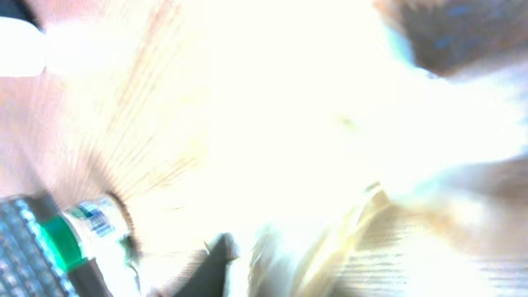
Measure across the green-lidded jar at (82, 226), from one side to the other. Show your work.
Real span: about 6.7 cm
Edges: (72, 207), (98, 254)
Span in the image = sqrt((98 - 72)^2 + (254 - 207)^2) = 54 px
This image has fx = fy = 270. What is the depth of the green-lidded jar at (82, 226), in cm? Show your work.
Depth = focal length * real span / span in the image = 270 * 6.7 / 54 = 33.5 cm
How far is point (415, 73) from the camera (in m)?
0.106
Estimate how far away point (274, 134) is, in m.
0.160
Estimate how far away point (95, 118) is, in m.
0.314
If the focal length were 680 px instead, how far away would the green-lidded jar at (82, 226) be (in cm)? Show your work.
Depth = focal length * real span / span in the image = 680 * 6.7 / 54 = 84.4 cm
